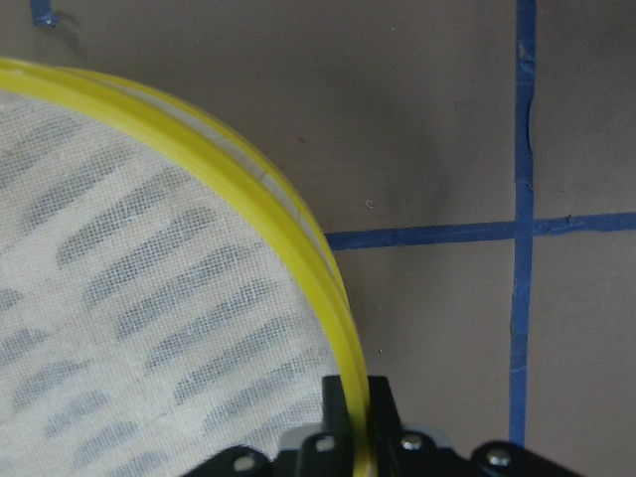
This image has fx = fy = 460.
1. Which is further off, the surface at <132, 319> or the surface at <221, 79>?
The surface at <221, 79>.
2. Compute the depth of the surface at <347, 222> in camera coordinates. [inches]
~10 inches.
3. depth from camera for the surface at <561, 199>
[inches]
~10 inches.
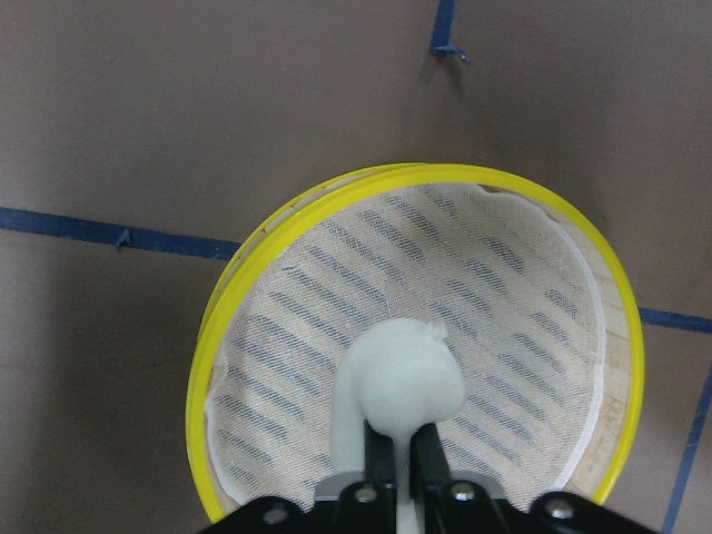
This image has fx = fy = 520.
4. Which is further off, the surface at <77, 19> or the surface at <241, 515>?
The surface at <77, 19>.
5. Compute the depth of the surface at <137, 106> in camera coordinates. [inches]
~9 inches.
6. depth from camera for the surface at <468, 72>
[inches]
~11 inches.
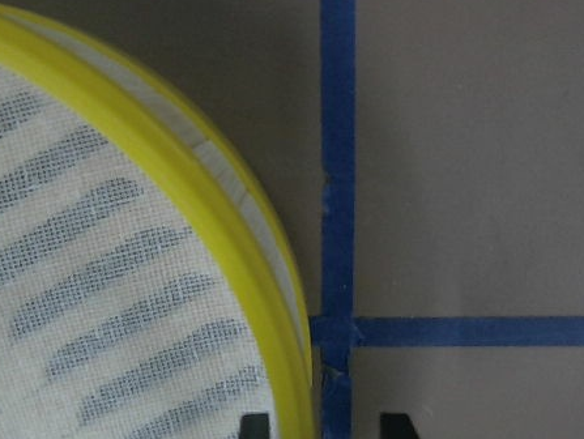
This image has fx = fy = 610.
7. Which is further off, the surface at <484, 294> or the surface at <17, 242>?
The surface at <484, 294>.
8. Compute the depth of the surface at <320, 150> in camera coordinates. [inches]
~7 inches.
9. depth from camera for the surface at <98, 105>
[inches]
~5 inches.
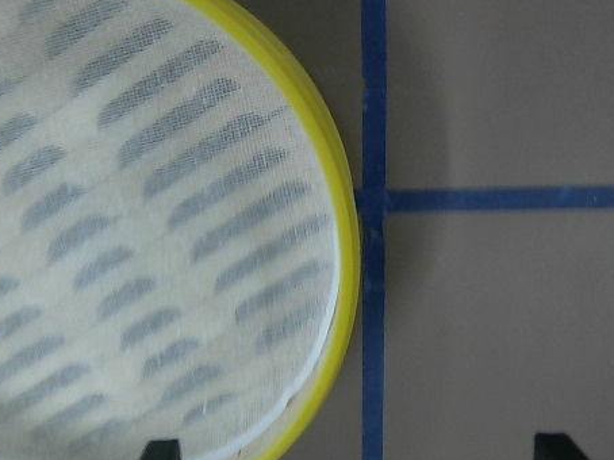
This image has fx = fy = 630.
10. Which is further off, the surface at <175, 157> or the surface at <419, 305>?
The surface at <419, 305>.
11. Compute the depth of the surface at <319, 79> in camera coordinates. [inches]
~10 inches.
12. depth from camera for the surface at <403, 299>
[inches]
~11 inches.
